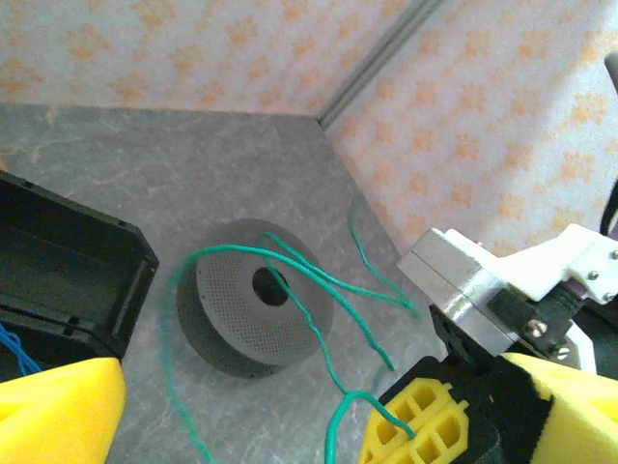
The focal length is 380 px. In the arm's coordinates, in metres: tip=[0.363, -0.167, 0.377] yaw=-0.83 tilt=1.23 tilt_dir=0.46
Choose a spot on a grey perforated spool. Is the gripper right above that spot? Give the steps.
Grey perforated spool: pixel (233, 320)
Where the gripper would land: below the picture
Offset right in the picture ≈ 0.110 m
Offset up in the picture ≈ 0.163 m
Picture right, in the arm's axes = (cos(yaw), sin(yaw)) = (cos(-0.83), sin(-0.83)) = (0.675, -0.738)
Picture up, in the arm's axes = (-sin(yaw), cos(yaw)) = (0.738, 0.675)
Move = offset right · picture right + offset up · picture up = 0.110 · (0.675, -0.738) + 0.163 · (0.738, 0.675) = (0.195, 0.029) m
Target = tip + move = (0.363, -0.167) + (0.195, 0.029) = (0.558, -0.138) m
Distance to move = √(0.195² + 0.029²) = 0.197 m
Lined up (within 0.02 m)? 0.197 ≥ 0.02, so no
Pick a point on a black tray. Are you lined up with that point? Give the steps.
Black tray: pixel (96, 246)
Where the gripper would land: below the picture
Offset right in the picture ≈ -0.050 m
Offset up in the picture ≈ 0.221 m
Picture right, in the arm's axes = (cos(yaw), sin(yaw)) = (cos(-0.83), sin(-0.83)) = (0.675, -0.738)
Picture up, in the arm's axes = (-sin(yaw), cos(yaw)) = (0.738, 0.675)
Move = offset right · picture right + offset up · picture up = -0.050 · (0.675, -0.738) + 0.221 · (0.738, 0.675) = (0.129, 0.186) m
Target = tip + move = (0.363, -0.167) + (0.129, 0.186) = (0.492, 0.019) m
Distance to move = √(0.129² + 0.186²) = 0.226 m
Lined up (within 0.02 m)? 0.226 ≥ 0.02, so no
